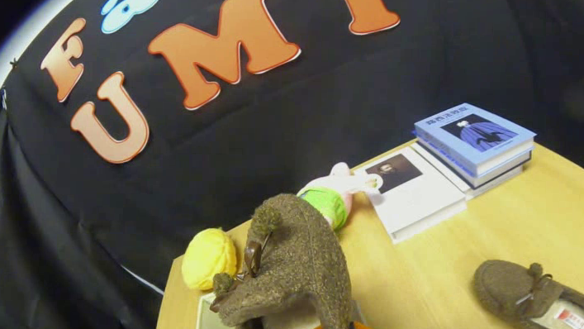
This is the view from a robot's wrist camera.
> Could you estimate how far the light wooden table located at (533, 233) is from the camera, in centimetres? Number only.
29.5
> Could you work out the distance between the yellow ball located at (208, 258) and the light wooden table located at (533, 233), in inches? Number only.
25.4
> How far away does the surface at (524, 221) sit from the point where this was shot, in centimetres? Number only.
32.6
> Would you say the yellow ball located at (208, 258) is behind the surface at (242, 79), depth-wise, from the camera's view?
No.
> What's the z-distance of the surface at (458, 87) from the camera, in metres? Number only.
0.728
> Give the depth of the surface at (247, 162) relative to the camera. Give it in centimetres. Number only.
82.4
